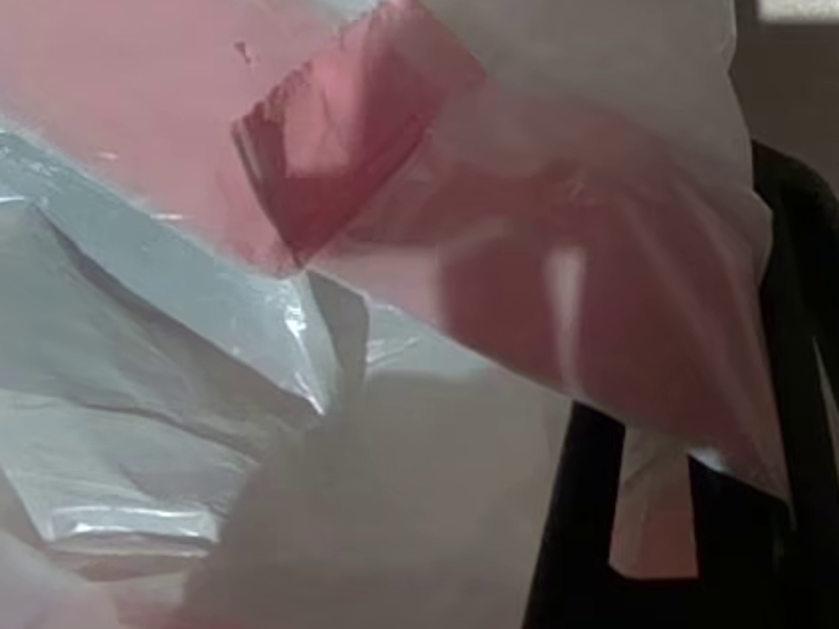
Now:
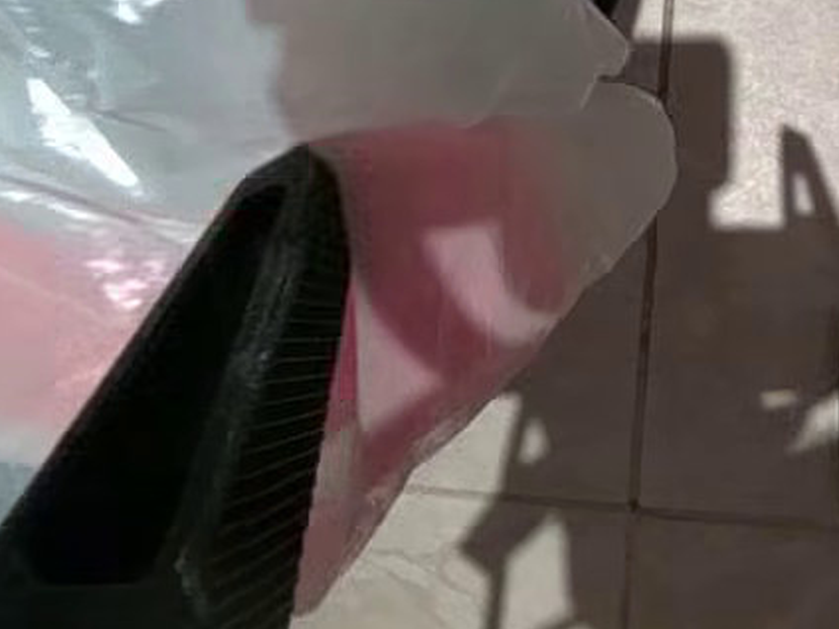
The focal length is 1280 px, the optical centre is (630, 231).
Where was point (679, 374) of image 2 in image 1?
out of view
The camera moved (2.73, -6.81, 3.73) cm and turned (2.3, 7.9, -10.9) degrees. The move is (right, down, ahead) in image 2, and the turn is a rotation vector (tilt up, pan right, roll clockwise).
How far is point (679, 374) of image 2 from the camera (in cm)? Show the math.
Match in image 1: out of view, so can't triangulate
Depth by eye ≈ 43.2 cm
